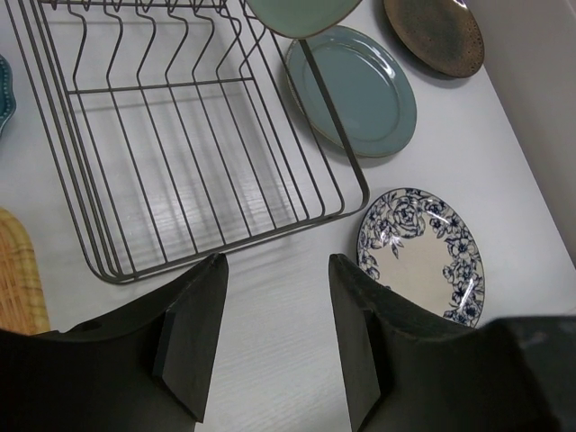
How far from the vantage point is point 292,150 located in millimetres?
454

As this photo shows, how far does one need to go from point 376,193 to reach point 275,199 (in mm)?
155

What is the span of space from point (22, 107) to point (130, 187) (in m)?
0.125

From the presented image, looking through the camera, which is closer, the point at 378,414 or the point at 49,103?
the point at 378,414

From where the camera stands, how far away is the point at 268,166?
43.2 centimetres

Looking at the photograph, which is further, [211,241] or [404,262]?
[404,262]

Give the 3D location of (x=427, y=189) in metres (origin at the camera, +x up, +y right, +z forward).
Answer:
(0.048, 0.208, 0.535)

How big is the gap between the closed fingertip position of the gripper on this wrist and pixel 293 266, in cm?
26.2

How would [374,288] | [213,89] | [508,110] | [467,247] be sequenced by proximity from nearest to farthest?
[374,288] → [213,89] → [467,247] → [508,110]

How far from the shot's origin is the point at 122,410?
6.5cm

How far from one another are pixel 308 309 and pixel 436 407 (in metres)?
0.357

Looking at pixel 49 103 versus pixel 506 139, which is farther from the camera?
pixel 506 139

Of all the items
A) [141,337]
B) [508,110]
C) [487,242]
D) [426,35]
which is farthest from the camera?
[508,110]

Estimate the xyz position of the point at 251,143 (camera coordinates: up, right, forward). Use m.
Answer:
(0.095, -0.048, 0.432)

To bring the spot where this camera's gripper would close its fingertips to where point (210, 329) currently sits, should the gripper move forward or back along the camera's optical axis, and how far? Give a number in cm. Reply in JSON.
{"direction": "back", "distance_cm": 2.9}

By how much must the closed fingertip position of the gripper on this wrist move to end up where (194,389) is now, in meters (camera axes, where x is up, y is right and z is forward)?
(-0.033, -0.022, -0.048)

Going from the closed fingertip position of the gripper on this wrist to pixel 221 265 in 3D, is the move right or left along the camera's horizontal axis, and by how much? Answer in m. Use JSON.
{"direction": "left", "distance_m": 0.021}

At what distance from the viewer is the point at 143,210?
35.8 cm

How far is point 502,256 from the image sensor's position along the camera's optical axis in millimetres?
563

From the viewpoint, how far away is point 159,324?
0.077m

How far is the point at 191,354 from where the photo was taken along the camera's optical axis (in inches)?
3.87

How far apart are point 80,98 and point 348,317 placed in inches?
15.12

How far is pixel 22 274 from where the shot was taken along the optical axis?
0.939ft

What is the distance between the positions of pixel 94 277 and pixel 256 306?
16.0 centimetres

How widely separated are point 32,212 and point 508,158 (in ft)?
2.386

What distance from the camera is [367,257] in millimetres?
442

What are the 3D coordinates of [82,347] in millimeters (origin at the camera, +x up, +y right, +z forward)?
(-18, -29, 49)
